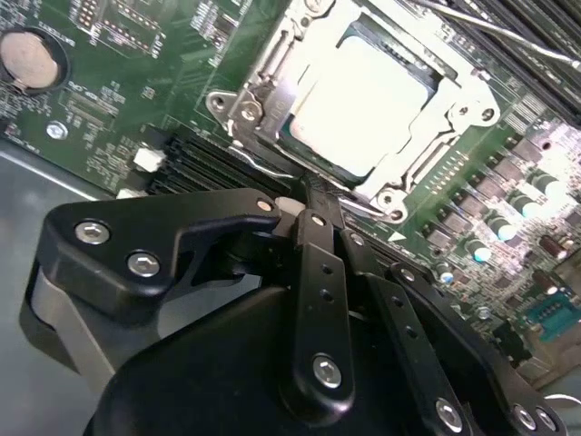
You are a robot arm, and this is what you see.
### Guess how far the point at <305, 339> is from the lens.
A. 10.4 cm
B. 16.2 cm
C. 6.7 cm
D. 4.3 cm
C

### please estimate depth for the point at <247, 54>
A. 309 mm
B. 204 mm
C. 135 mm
C

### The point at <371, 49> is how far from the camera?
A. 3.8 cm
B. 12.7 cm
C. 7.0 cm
B

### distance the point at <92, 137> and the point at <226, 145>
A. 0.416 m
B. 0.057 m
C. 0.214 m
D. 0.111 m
B

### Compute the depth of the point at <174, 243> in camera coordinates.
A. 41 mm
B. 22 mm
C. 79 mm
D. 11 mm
C

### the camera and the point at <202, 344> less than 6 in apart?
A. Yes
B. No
A

